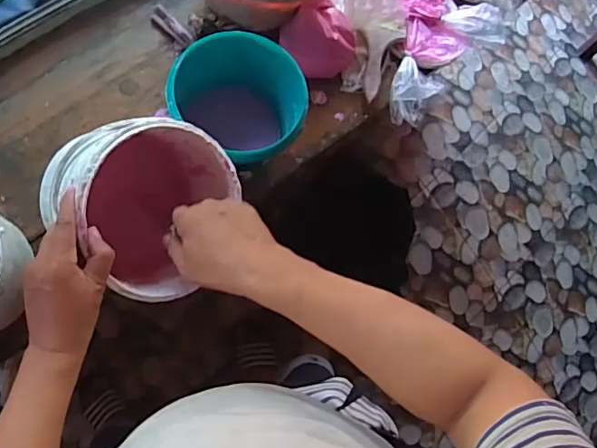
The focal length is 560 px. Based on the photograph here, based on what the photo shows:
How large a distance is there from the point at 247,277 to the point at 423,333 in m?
0.157

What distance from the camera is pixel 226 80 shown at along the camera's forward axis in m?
0.706

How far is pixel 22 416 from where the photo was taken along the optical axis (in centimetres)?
42.8

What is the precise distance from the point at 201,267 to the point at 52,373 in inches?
6.61

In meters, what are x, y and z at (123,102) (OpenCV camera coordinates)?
(-0.257, -0.181, 0.781)

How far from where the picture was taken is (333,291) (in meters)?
0.456

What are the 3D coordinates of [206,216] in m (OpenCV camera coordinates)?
(-0.084, -0.007, 0.503)

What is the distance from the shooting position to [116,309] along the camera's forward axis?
141.1cm

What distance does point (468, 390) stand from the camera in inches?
16.99

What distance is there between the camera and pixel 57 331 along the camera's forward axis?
1.514ft

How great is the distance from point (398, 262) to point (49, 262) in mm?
968

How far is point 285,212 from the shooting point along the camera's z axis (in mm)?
1347

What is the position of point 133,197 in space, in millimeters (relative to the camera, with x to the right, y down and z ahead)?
(-218, -34, 714)

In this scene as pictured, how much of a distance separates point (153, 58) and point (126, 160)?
0.186 meters

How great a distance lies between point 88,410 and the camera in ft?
4.212

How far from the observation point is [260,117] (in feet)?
2.516
